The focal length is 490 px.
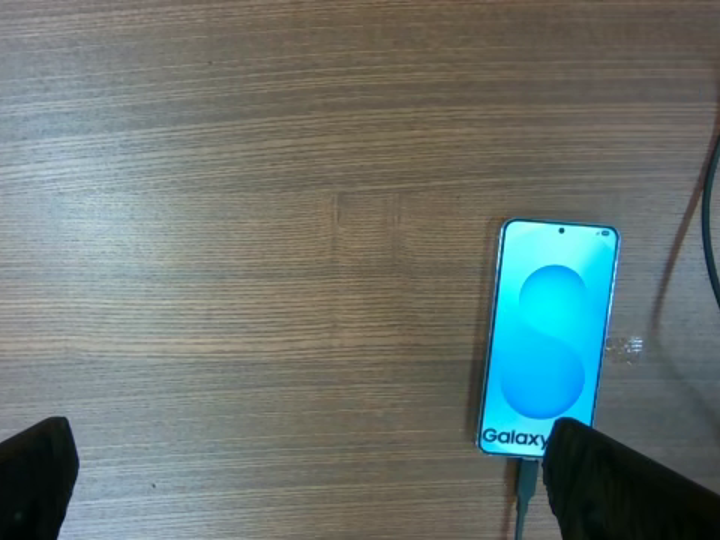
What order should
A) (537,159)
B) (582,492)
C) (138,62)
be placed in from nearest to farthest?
1. (582,492)
2. (138,62)
3. (537,159)

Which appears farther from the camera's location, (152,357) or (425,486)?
(425,486)

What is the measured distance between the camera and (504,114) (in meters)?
0.295

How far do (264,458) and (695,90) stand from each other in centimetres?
34.3

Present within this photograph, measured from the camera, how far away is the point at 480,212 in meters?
0.300

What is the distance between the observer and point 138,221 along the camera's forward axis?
28.0cm

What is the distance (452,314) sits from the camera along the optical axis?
11.96 inches

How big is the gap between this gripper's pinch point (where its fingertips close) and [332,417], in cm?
21.6

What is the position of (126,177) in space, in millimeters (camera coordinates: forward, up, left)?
(277, 55, 139)

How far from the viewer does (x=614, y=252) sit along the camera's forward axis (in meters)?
0.300

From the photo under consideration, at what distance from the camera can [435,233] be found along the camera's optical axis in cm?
29.8

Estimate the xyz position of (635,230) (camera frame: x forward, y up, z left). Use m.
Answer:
(0.310, 0.024, -0.166)

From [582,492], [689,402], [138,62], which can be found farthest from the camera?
[689,402]

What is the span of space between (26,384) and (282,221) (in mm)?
189

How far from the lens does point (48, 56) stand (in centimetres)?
26.6

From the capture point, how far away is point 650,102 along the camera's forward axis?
0.303 metres

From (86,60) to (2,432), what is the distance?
0.234m

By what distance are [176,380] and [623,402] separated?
281mm

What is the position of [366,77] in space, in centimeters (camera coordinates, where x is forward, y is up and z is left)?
(28.6, 11.3, -0.3)

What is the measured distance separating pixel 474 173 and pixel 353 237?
82 mm

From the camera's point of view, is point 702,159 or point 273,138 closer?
point 273,138

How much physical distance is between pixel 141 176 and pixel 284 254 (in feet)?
0.316

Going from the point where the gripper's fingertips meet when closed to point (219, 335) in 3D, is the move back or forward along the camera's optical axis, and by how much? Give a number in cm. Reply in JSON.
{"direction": "forward", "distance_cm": 19.6}

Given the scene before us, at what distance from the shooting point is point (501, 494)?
0.319 m

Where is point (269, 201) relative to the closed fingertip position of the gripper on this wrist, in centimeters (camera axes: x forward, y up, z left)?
(19.2, 7.5, 4.5)

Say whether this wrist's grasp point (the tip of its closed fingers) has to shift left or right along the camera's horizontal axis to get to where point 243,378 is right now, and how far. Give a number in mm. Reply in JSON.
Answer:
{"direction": "left", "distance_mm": 62}
